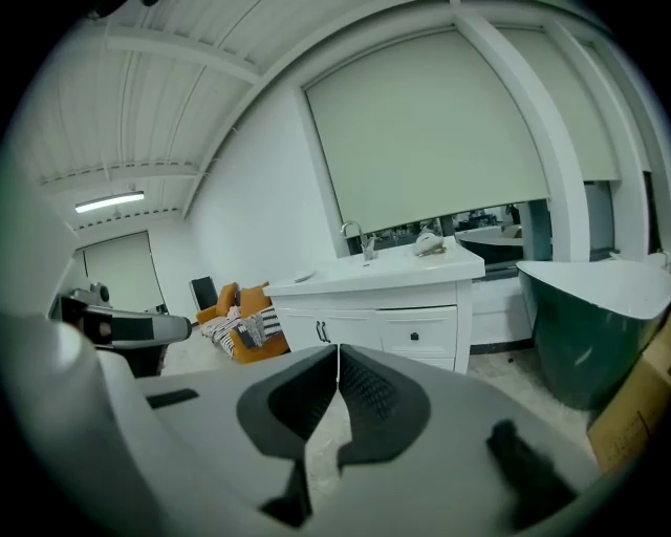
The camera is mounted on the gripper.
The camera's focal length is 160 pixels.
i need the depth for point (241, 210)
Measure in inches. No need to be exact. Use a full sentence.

The camera is separated from point (241, 210) by 68 inches.

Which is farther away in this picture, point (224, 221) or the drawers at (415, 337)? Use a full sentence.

Seen from the camera, of point (224, 221) and the drawers at (415, 337) the further one is point (224, 221).

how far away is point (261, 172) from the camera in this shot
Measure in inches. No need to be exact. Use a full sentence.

Point (261, 172) is at a depth of 55 inches.

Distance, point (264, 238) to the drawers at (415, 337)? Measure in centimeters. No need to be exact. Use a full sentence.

In the real scene, point (264, 238) and the drawers at (415, 337) are separated by 162 centimeters, point to point.

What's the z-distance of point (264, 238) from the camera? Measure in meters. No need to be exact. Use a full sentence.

The distance between the lens and point (264, 238) is 1.60 meters.

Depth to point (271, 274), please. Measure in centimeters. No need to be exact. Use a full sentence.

Seen from the camera, point (271, 274) lies at a depth of 168 centimeters.

